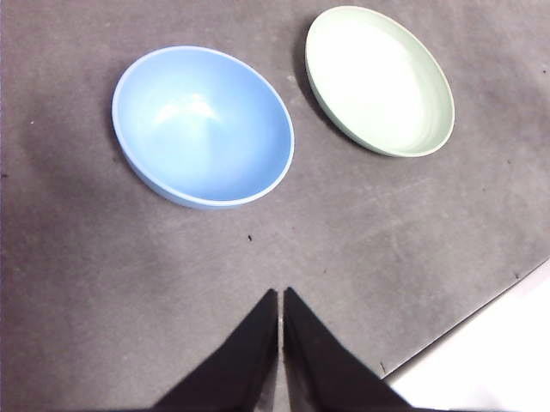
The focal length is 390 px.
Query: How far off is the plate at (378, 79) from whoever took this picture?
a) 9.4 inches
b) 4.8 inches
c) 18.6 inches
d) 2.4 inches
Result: c
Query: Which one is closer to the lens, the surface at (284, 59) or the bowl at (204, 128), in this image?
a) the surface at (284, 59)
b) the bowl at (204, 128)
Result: b
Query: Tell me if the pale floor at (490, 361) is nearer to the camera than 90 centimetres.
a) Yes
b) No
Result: a
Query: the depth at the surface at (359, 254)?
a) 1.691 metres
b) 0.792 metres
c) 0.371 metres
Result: c
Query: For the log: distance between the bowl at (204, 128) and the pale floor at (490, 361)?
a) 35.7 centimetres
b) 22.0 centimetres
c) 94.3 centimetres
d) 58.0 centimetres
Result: a
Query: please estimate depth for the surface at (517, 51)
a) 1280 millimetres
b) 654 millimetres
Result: b
